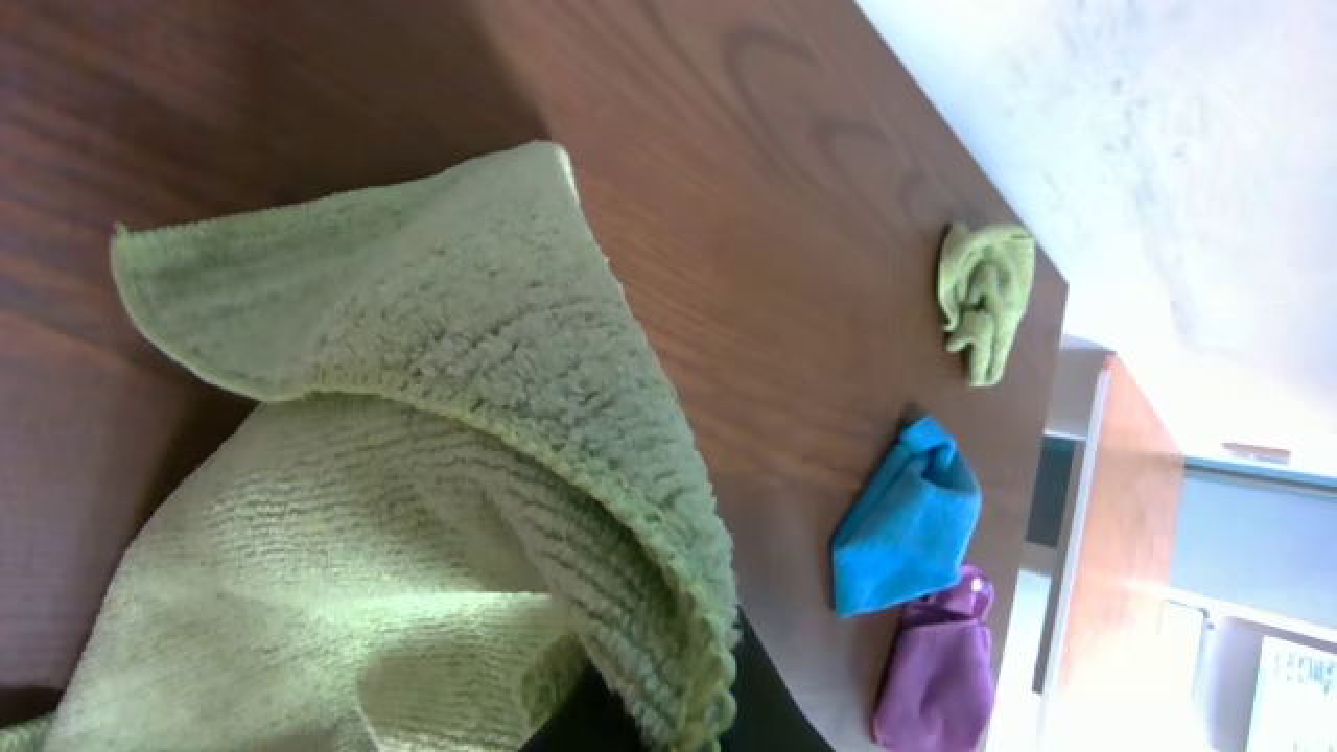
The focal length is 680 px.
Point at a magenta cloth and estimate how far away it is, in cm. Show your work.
Position in the image: (934, 702)
Endpoints: (893, 657), (991, 657)
Span in the image = 991 - 893 = 98 px
Physical span ≈ 8.9 cm
Distance from the camera = focal length × physical span / span in the image = 680 × 8.9 / 98 = 61.8 cm
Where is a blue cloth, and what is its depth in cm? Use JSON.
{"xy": [903, 535], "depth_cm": 53.0}
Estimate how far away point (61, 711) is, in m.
0.20
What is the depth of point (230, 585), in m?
0.21
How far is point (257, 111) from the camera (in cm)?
22.7
